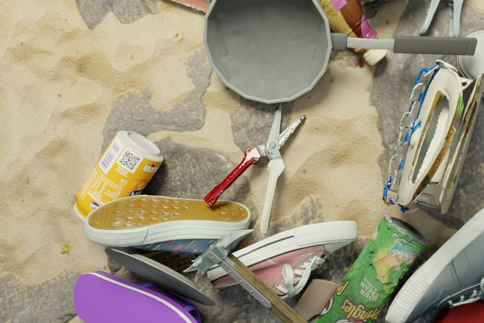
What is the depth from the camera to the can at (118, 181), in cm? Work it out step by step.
Edge pixels: (141, 135), (83, 220)
Real span across the line of sight ≈ 15.8 cm
Span in pixels = sqrt((141 - 83)^2 + (220 - 135)^2) = 103 px
Focal length ≈ 430 px
Depth = focal length * real span / span in pixels = 430 * 15.8 / 103 = 66.0 cm
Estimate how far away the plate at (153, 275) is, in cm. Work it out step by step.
Edge pixels: (106, 247), (214, 302)
Real span across the line of sight ≈ 17.8 cm
Span in pixels = sqrt((214 - 106)^2 + (302 - 247)^2) = 121 px
Depth = focal length * real span / span in pixels = 430 * 17.8 / 121 = 63.3 cm
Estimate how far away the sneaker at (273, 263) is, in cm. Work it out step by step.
Edge pixels: (213, 286), (356, 224)
Real span across the line of sight ≈ 22.9 cm
Span in pixels = sqrt((356 - 213)^2 + (286 - 224)^2) = 156 px
Depth = focal length * real span / span in pixels = 430 * 22.9 / 156 = 63.1 cm
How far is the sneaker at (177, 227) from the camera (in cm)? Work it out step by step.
Edge pixels: (87, 215), (248, 227)
Real span across the line of sight ≈ 23.9 cm
Span in pixels = sqrt((248 - 87)^2 + (227 - 215)^2) = 161 px
Depth = focal length * real span / span in pixels = 430 * 23.9 / 161 = 63.8 cm
